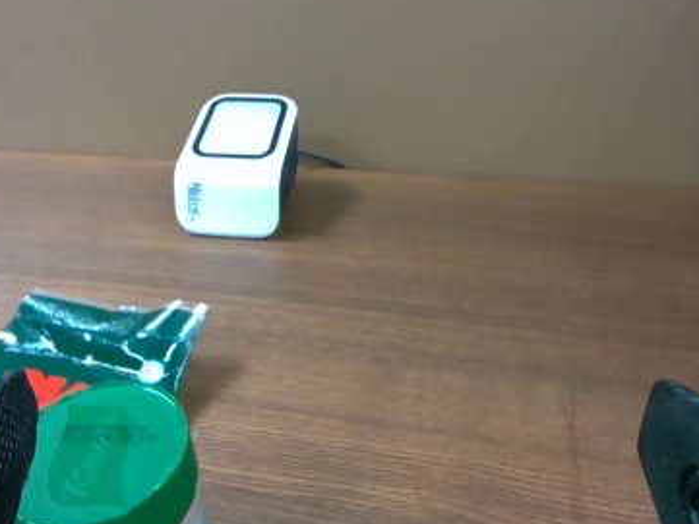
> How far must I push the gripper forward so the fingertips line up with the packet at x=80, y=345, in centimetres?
23.0 cm
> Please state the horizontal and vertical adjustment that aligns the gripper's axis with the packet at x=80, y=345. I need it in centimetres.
15.8 cm left / 17.7 cm down
